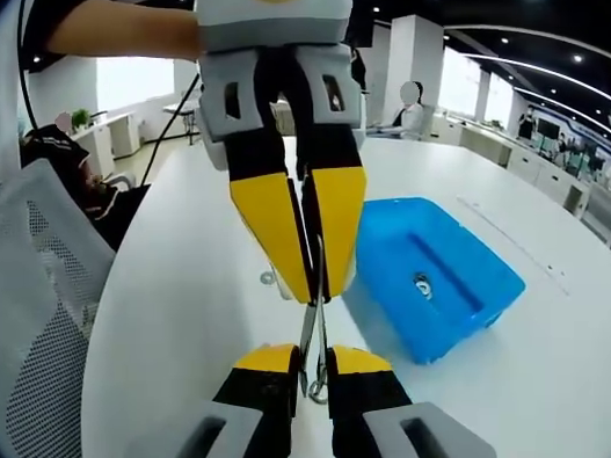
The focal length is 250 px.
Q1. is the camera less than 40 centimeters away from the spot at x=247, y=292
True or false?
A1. true

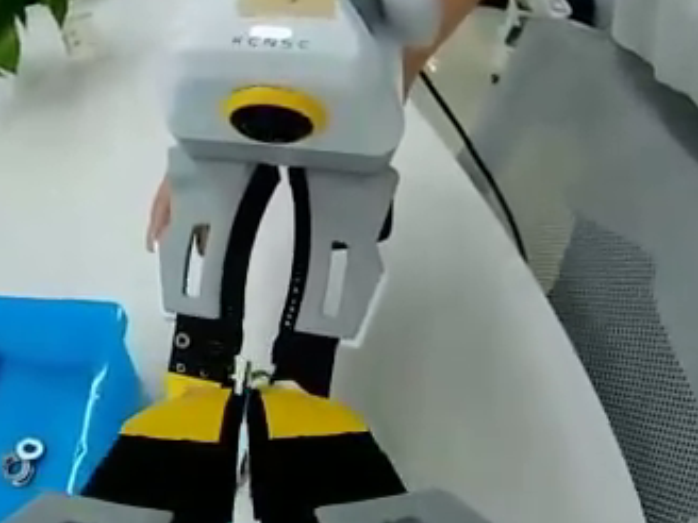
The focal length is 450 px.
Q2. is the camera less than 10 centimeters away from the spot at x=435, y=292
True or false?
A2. false

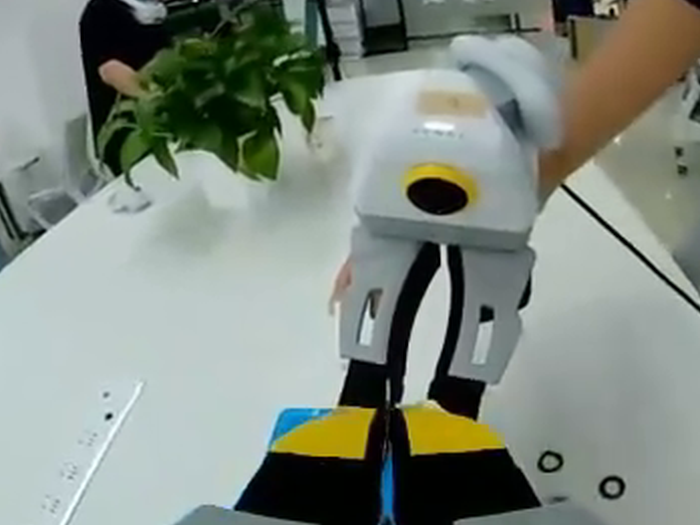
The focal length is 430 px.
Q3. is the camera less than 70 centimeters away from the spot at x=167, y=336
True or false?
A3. true

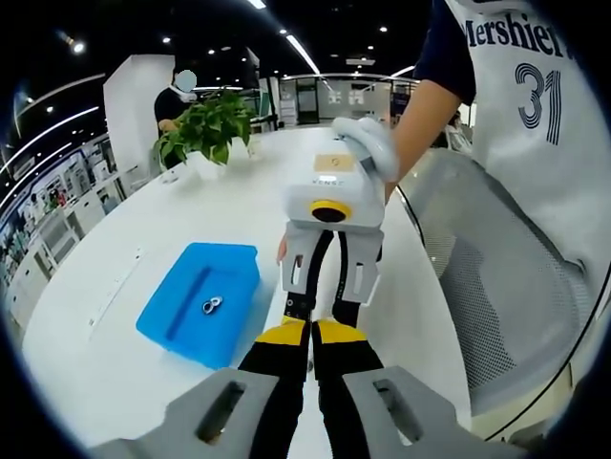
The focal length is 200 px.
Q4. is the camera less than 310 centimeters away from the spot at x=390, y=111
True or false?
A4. false

